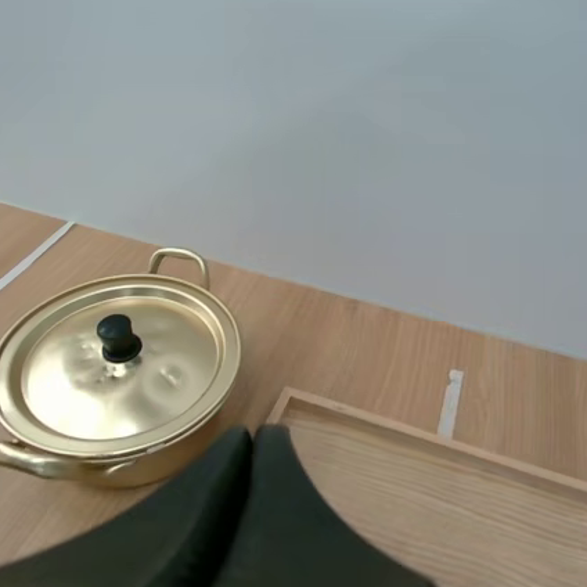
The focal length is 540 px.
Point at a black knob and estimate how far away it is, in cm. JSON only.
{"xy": [121, 341], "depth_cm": 36.0}
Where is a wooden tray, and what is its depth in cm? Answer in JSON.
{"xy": [526, 547], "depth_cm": 35.6}
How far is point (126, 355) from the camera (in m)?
0.37
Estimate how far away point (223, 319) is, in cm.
40.8
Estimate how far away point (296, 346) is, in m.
0.49
